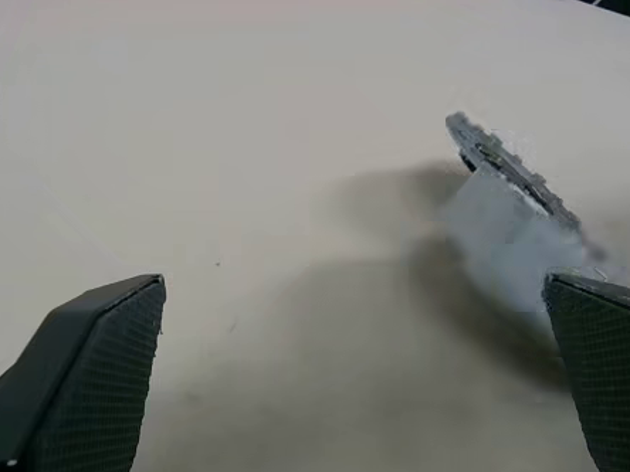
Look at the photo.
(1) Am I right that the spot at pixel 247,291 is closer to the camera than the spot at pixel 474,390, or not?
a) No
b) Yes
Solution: a
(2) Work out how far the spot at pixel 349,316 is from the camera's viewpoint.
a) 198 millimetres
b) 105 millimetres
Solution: a
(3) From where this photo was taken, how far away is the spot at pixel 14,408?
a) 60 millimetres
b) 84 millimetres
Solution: a
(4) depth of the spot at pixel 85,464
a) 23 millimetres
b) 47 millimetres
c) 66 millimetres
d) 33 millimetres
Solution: c
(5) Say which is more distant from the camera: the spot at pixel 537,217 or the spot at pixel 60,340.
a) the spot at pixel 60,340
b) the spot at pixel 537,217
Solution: b
